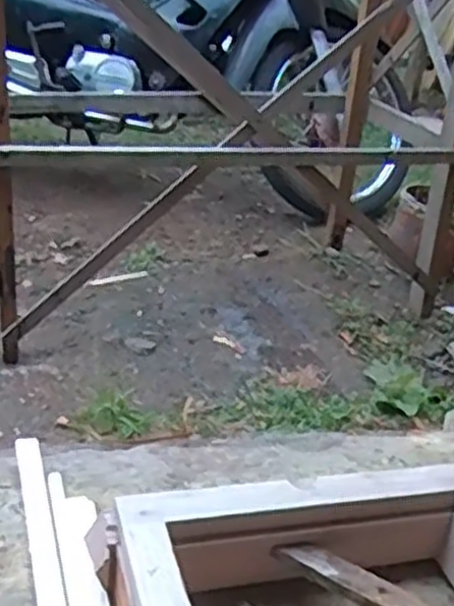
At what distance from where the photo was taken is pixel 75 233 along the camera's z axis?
81.00 inches

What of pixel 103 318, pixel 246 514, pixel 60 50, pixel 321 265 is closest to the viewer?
pixel 246 514

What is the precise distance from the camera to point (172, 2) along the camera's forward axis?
2205mm

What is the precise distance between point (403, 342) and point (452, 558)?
0.806m

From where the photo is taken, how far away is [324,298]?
1.770 metres

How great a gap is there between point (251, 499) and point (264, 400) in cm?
53.5

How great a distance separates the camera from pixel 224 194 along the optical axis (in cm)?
240.8

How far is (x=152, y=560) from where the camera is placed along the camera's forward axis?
722 millimetres

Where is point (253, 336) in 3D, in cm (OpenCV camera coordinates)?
(5.4, 6.9, 156.3)

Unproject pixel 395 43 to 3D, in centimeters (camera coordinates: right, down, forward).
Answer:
(38.5, -59.3, 180.4)

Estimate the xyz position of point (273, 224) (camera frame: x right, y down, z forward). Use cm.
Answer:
(12.9, -21.8, 217.9)

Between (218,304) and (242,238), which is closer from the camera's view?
(218,304)

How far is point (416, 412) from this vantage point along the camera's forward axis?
1.345 metres

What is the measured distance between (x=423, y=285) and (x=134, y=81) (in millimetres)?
982

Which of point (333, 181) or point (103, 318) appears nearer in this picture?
point (103, 318)

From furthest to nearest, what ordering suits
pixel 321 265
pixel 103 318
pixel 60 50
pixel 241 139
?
pixel 60 50
pixel 321 265
pixel 103 318
pixel 241 139

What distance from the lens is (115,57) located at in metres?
2.096

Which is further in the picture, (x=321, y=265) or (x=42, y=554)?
(x=321, y=265)

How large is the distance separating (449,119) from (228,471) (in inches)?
33.19

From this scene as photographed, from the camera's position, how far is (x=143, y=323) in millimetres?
1563

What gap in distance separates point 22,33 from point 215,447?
1.456 metres

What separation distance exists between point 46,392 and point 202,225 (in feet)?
3.058

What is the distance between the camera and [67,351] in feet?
4.703
